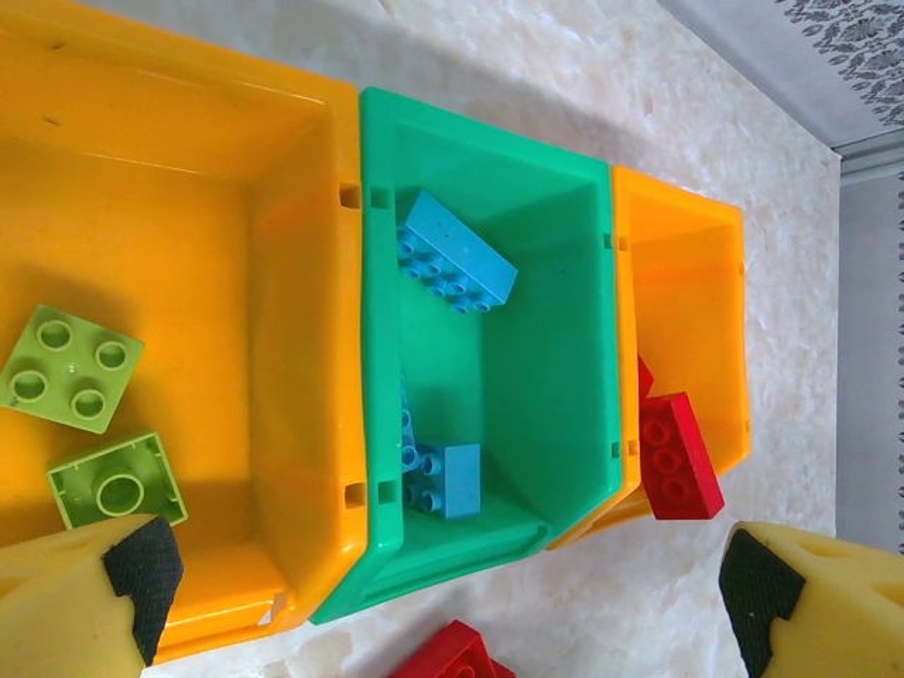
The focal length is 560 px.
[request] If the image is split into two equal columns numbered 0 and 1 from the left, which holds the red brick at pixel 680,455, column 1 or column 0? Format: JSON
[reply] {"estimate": "column 1"}
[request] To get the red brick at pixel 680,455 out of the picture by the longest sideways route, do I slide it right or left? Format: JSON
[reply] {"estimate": "left"}
